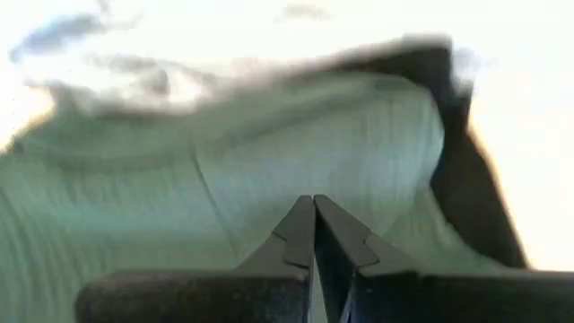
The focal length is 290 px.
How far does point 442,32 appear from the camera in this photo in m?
0.199

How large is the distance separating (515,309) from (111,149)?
8.56 inches

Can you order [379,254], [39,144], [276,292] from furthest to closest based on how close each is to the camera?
[39,144]
[379,254]
[276,292]

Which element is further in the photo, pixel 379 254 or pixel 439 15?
pixel 439 15

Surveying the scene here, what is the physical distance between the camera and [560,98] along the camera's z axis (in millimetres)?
212

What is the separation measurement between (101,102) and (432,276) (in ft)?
0.733

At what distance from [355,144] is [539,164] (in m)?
0.150

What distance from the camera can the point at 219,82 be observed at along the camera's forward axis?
19.8 centimetres

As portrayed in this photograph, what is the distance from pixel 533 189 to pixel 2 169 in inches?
15.03

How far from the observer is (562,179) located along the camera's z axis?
222 millimetres

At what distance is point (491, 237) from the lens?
0.221m

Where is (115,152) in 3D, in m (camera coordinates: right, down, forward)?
(-0.115, -0.007, 0.194)

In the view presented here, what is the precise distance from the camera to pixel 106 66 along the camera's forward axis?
0.632ft

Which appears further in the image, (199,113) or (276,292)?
(199,113)

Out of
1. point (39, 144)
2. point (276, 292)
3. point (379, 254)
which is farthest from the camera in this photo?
point (39, 144)

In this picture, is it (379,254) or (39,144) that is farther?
(39,144)

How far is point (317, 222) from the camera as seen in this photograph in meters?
0.085

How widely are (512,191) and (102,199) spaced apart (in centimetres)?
30.0

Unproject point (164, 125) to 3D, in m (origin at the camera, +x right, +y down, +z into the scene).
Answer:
(-0.083, -0.025, 0.197)

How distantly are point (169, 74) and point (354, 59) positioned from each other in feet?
0.417

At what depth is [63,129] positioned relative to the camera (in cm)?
19.5

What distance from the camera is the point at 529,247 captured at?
0.230 m

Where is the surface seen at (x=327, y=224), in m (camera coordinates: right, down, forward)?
(0.012, 0.017, 0.081)
